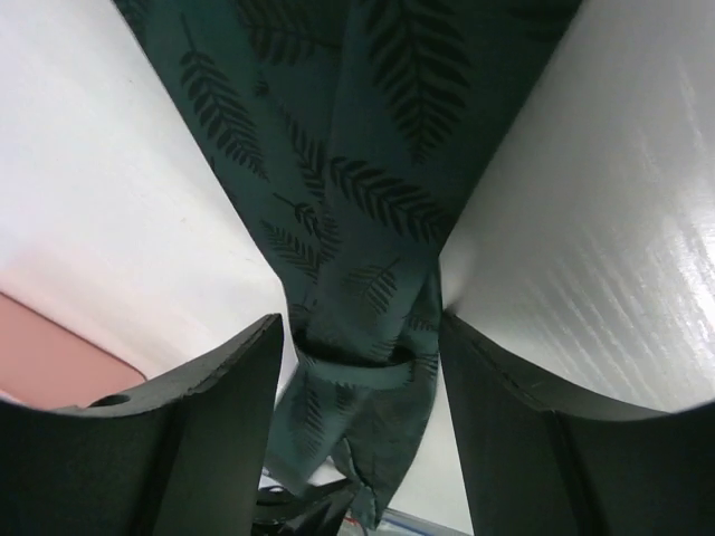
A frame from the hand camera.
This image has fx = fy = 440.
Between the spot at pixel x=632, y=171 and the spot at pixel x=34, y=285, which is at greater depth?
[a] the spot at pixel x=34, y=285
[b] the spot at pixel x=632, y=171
a
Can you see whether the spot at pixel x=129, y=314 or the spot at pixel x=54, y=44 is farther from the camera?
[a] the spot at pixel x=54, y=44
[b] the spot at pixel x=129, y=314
b
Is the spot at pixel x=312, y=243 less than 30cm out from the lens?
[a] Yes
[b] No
a
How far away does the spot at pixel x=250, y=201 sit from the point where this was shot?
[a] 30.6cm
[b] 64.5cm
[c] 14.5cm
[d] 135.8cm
c
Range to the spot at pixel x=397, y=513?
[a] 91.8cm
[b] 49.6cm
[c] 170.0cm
b
